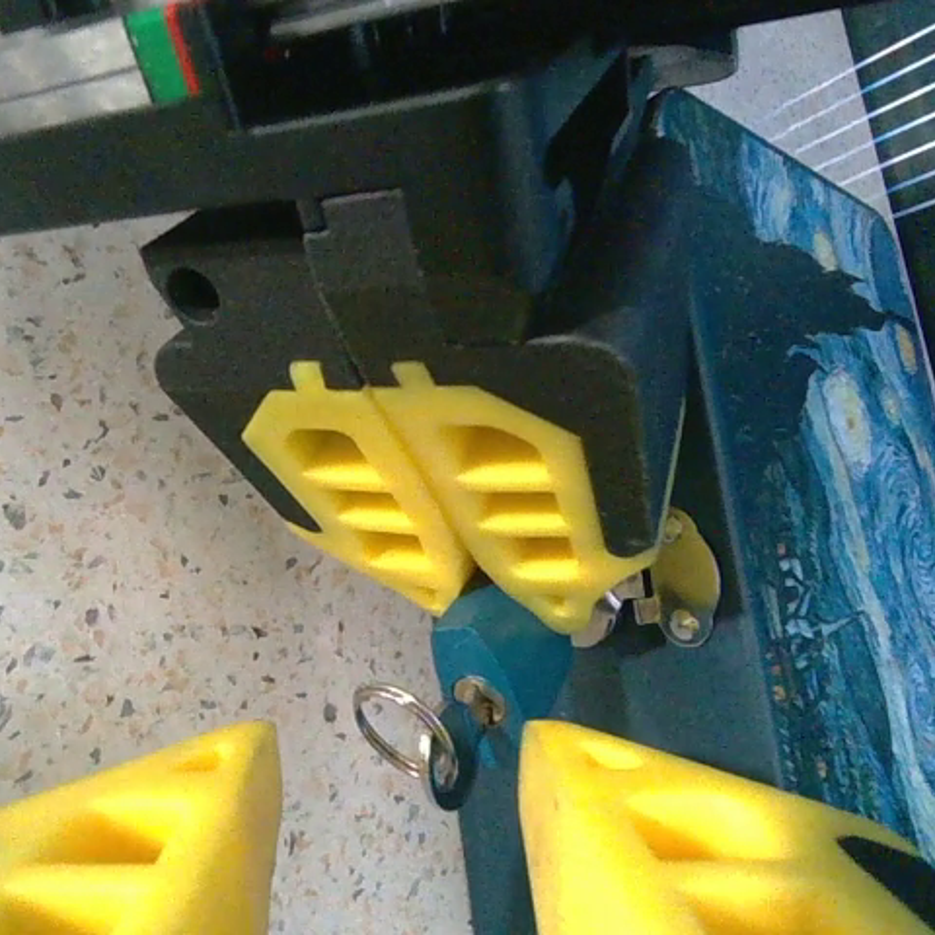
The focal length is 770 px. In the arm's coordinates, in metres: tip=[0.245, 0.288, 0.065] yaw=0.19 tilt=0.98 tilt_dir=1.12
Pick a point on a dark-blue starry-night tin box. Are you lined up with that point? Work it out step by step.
Dark-blue starry-night tin box: pixel (854, 487)
Where the gripper would land if lowered vertically: (190, 736)
Gap right in the image ≈ 0.106 m
Gap up in the image ≈ 0.047 m
Image right, in the arm's axes = (cos(yaw), sin(yaw)) = (cos(0.19), sin(0.19)) = (0.982, 0.189)
Image up, in the arm's axes = (-sin(yaw), cos(yaw)) = (-0.189, 0.982)
Move = gap right · image right + gap up · image up = 0.106 · (0.982, 0.189) + 0.047 · (-0.189, 0.982) = (0.095, 0.066) m
Target = tip + move = (0.245, 0.288) + (0.095, 0.066) = (0.340, 0.354) m
Distance to move = √(0.095² + 0.066²) = 0.116 m
Lined up (within 0.02 m)? 0.116 ≥ 0.02, so no
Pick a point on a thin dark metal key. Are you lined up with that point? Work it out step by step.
Thin dark metal key: pixel (445, 766)
Where the gripper would land if lowered vertically: (190, 736)
Gap right in the image ≈ 0.012 m
Gap up in the image ≈ -0.002 m
Image right, in the arm's axes = (cos(yaw), sin(yaw)) = (cos(0.19), sin(0.19)) = (0.982, 0.189)
Image up, in the arm's axes = (-sin(yaw), cos(yaw)) = (-0.189, 0.982)
Move = gap right · image right + gap up · image up = 0.012 · (0.982, 0.189) + (-0.002) · (-0.189, 0.982) = (0.012, 0.000) m
Target = tip + move = (0.245, 0.288) + (0.012, 0.000) = (0.257, 0.288) m
Distance to move = √(0.012² + 0.000²) = 0.012 m
Lined up (within 0.02 m)? 0.012 < 0.02, so yes
